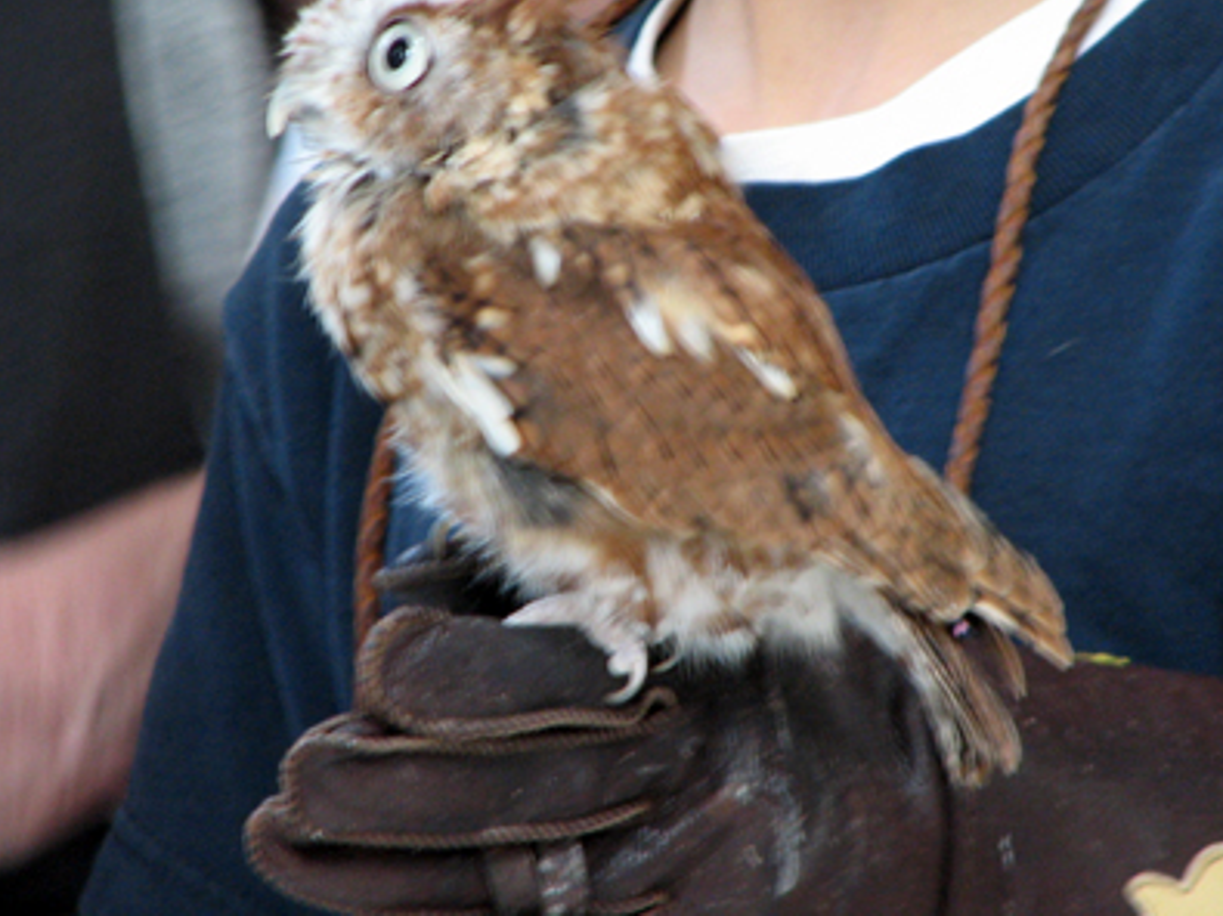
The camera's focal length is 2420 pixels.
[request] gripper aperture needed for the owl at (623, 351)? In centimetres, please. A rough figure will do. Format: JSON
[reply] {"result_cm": 8}
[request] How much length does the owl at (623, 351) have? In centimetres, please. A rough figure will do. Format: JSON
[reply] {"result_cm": 20}
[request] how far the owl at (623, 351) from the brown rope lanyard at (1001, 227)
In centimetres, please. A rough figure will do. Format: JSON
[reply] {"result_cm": 10}
